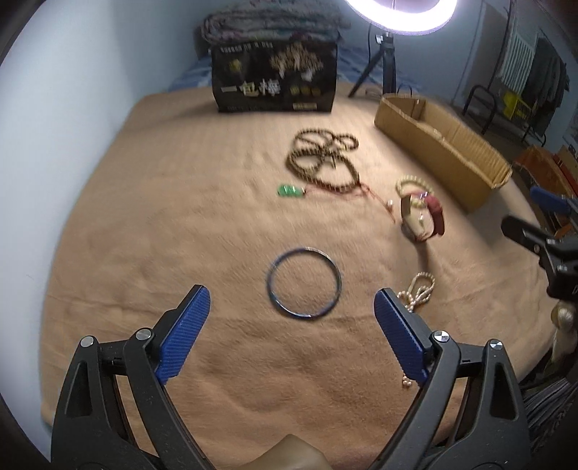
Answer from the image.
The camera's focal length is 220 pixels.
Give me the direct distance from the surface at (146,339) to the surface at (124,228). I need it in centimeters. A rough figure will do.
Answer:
23
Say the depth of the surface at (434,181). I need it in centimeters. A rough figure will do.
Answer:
29
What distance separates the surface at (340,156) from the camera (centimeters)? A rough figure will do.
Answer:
31
